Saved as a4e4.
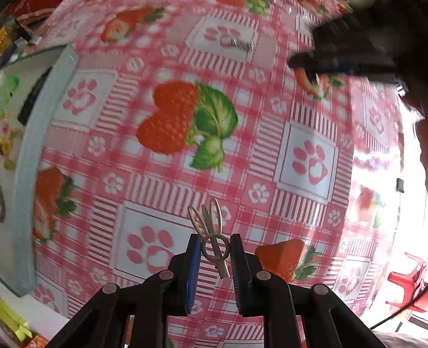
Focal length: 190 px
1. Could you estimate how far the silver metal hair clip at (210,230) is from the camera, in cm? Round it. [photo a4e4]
Estimated at 12 centimetres.
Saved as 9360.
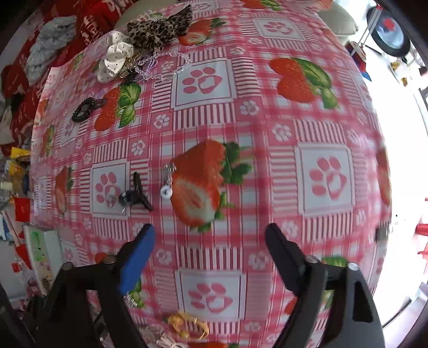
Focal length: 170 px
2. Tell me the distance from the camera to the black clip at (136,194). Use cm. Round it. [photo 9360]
Estimated at 15 centimetres.
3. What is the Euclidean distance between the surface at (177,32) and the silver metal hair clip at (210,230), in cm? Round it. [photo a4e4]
Roughly 22 centimetres.
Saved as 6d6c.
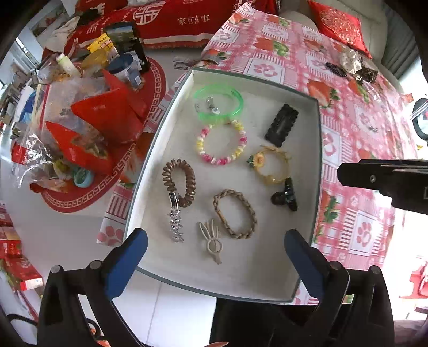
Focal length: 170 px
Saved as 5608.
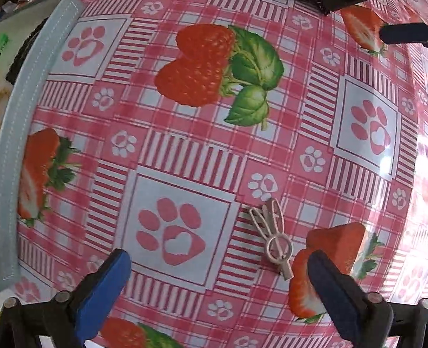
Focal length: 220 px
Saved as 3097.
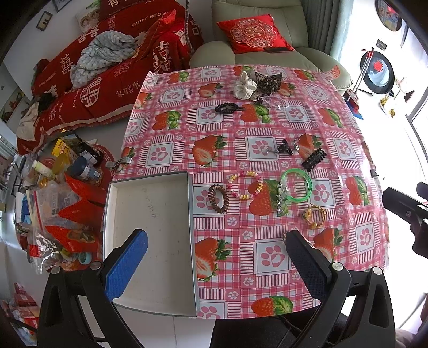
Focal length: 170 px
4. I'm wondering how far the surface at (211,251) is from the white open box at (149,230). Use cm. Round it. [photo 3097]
Roughly 14 centimetres.
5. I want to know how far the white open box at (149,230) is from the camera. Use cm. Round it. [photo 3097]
Looks like 33 centimetres.
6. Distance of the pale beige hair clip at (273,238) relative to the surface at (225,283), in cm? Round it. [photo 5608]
Estimated: 5 centimetres.
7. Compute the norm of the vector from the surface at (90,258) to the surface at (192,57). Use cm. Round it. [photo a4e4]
That's roughly 23 centimetres.
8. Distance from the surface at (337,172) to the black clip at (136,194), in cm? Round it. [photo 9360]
Estimated: 21 centimetres.
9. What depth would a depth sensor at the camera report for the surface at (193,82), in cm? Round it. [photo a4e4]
Estimated at 17 centimetres.
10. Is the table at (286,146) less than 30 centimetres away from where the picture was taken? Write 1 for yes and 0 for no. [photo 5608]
1
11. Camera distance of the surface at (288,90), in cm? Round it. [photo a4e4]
It's roughly 18 centimetres from the lens.
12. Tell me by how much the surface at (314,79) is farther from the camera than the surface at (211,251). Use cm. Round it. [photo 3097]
Roughly 18 centimetres farther from the camera.
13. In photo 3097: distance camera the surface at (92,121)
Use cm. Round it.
Somewhere near 115 centimetres.
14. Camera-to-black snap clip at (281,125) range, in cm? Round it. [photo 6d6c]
The black snap clip at (281,125) sits about 22 centimetres away.
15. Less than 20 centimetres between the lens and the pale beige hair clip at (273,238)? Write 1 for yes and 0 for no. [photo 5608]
1
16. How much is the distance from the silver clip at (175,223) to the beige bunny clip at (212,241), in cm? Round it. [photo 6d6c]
5 centimetres
